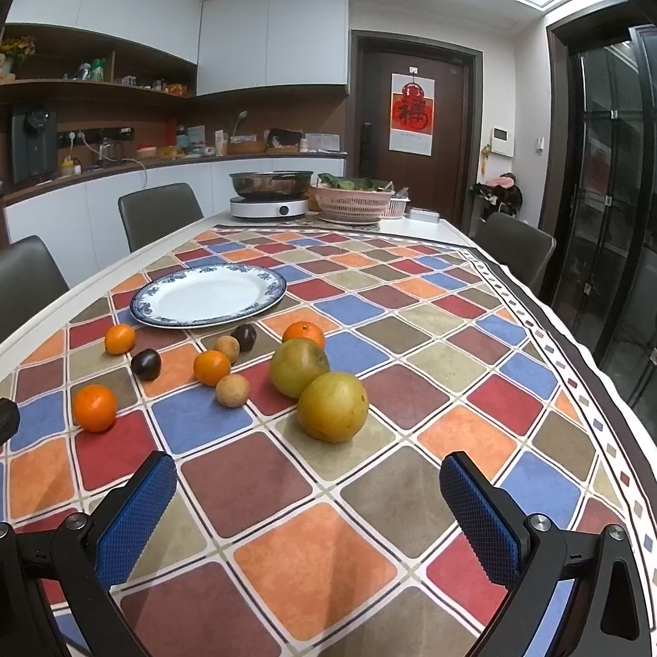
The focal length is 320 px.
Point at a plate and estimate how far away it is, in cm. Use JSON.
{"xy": [200, 297], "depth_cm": 42.5}
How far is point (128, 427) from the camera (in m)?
0.23
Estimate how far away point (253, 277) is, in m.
0.47
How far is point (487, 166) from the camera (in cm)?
176.7
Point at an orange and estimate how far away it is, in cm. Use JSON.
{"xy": [93, 404], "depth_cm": 20.5}
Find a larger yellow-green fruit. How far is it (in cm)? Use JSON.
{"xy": [333, 407], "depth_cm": 20.1}
